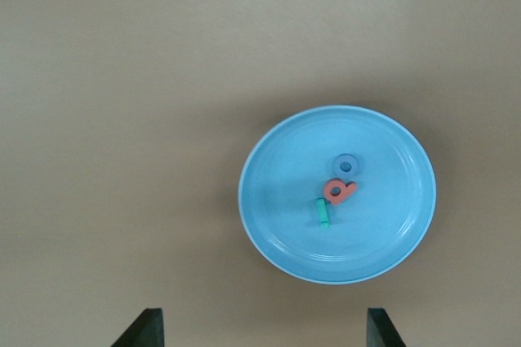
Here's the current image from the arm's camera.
I need to line up with the blue plate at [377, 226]. How far sideways (cm)?
Answer:
Right 11 centimetres.
Distance of the blue plate from the lens (cm)?
Answer:
Roughly 37 centimetres.
